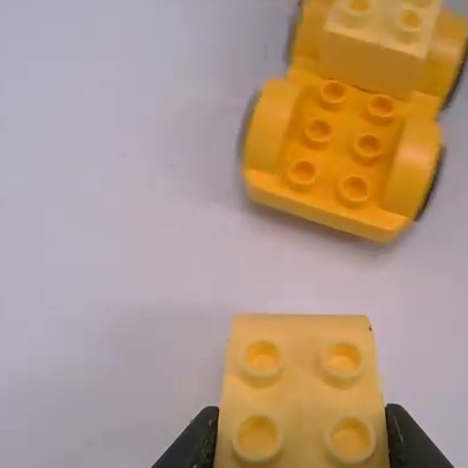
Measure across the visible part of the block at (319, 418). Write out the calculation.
True size ≈ 3.1 cm
Edges: (219, 418), (384, 418)
Apparent size = 384 − 219 = 165 px
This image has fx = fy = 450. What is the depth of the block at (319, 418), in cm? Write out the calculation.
Distance from the camera = focal length × true size / apparent size = 450 × 3.1 / 165 = 8.5 cm
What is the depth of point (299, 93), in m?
0.135
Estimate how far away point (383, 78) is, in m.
0.143
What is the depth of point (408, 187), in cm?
13.0
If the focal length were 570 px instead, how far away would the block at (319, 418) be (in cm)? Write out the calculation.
Distance from the camera = focal length × true size / apparent size = 570 × 3.1 / 165 = 10.7 cm
